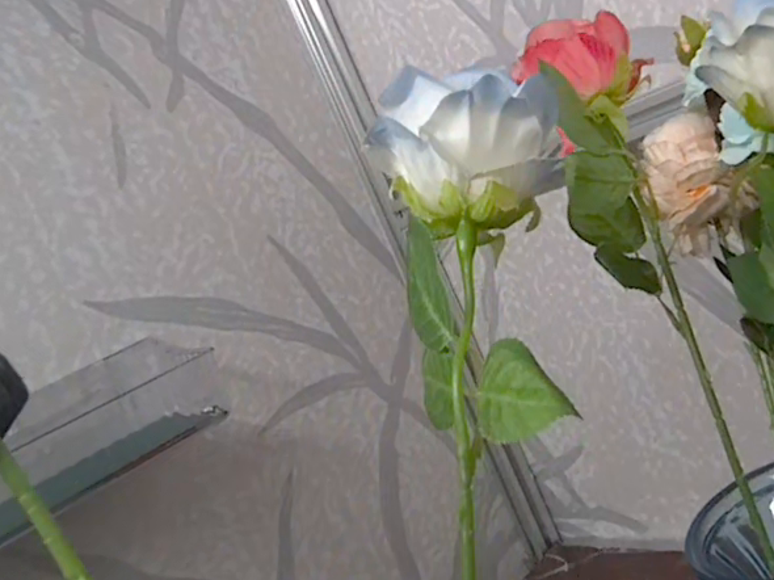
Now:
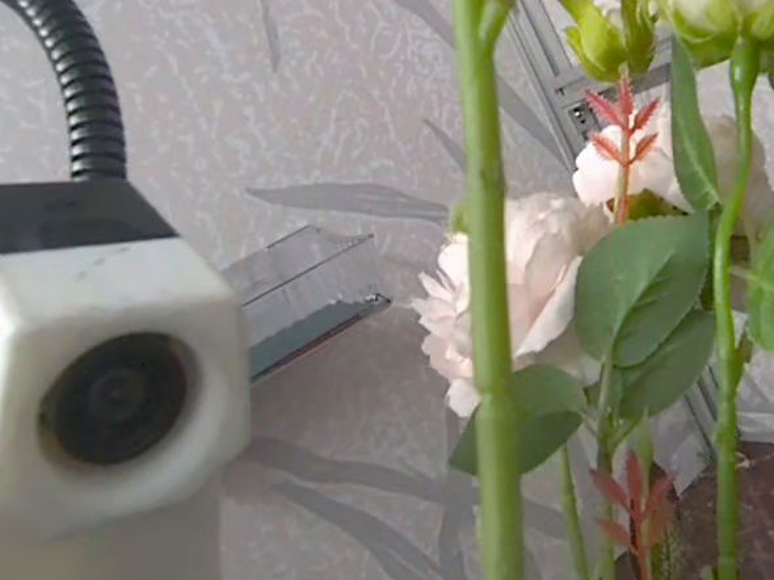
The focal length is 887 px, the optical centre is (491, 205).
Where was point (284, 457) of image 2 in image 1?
[109, 574]
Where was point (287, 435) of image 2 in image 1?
[114, 551]
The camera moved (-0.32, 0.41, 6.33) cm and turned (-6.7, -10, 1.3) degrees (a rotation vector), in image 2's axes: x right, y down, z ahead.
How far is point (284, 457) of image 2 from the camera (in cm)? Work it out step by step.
Match in image 1: (109, 574)
Lens distortion: small, but non-square pixels can throw off triangulation
Depth ≈ 76.0 cm
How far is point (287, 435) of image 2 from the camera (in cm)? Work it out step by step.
Match in image 1: (114, 551)
Lens distortion: small, but non-square pixels can throw off triangulation
Depth ≈ 76.4 cm
